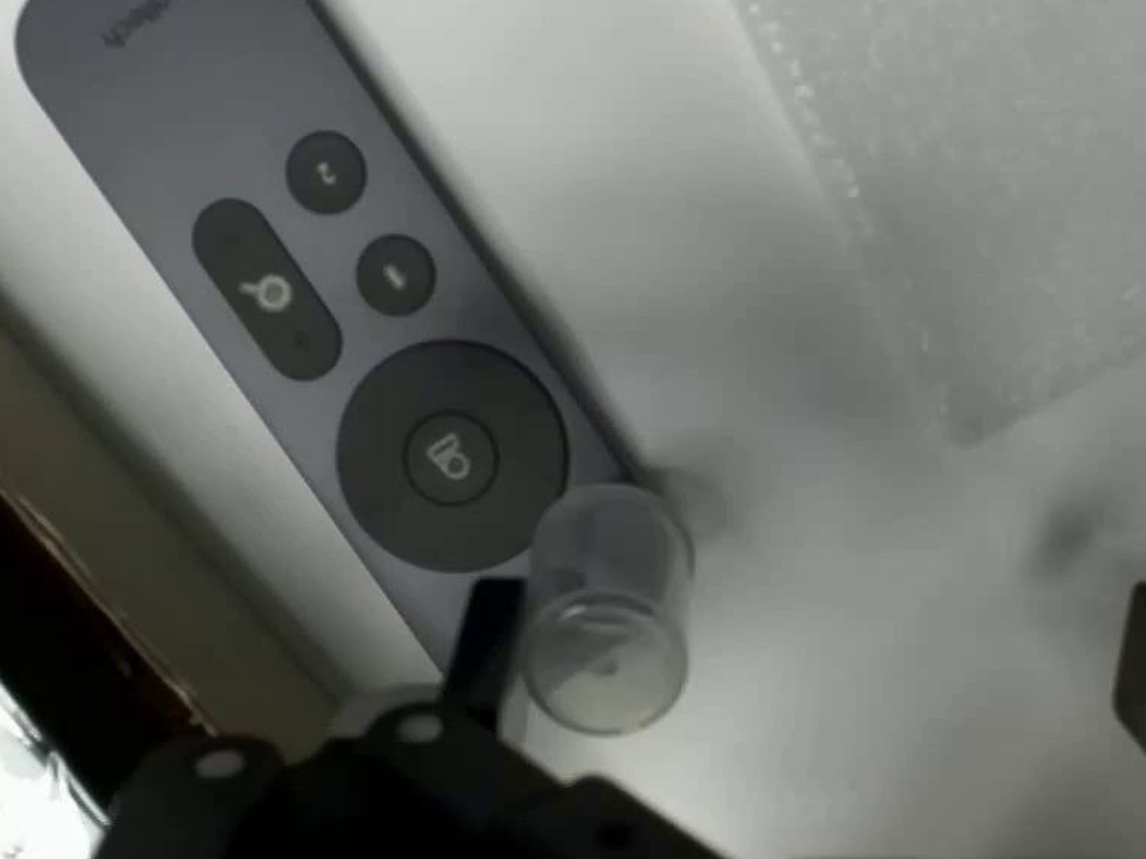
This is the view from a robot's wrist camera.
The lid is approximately 21 millimeters in width.
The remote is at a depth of 181 millimeters.
